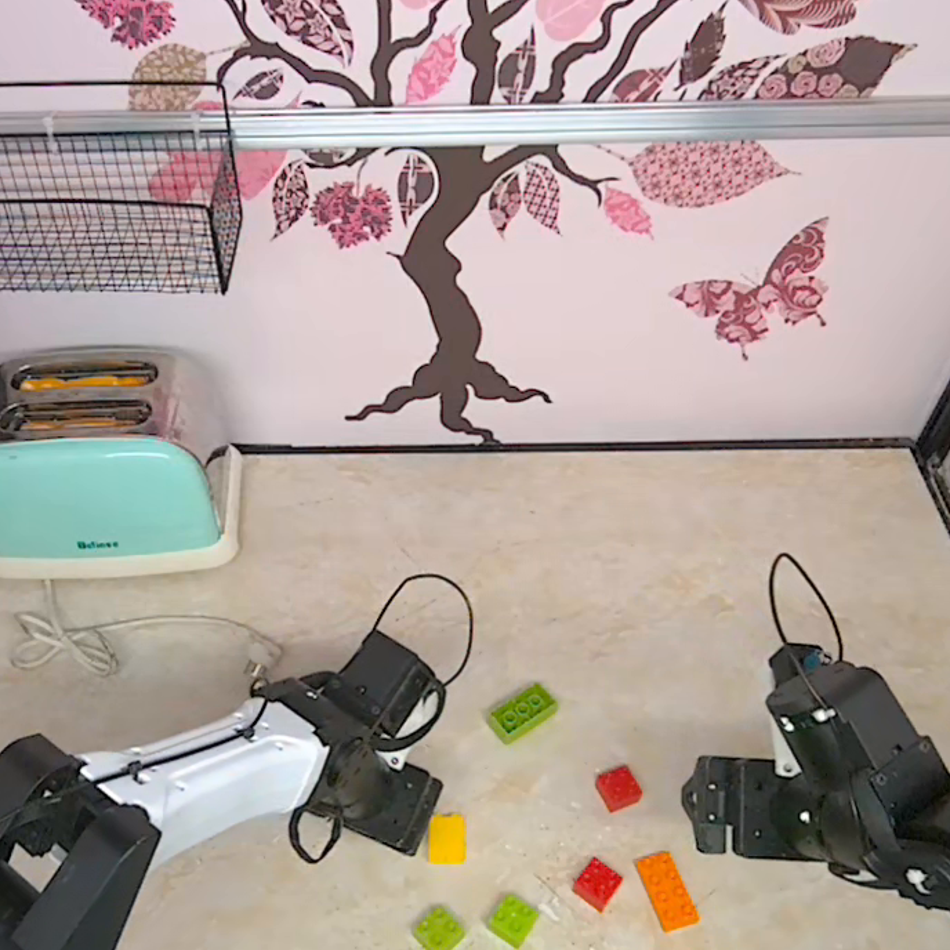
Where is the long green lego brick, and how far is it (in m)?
(515, 721), 0.977 m
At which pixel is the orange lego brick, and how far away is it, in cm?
(663, 880), 88.9 cm
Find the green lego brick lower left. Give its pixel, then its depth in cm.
(441, 929), 85.5 cm
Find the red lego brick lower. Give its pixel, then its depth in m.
(598, 884), 0.872 m
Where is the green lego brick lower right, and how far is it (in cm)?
(514, 920), 85.6 cm
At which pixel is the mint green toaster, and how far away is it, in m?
(71, 449), 1.006 m
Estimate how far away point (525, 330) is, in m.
1.16
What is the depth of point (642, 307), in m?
1.14
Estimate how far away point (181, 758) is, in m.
0.55
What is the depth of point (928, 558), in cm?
112.9
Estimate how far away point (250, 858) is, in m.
0.92
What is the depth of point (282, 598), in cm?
110.0
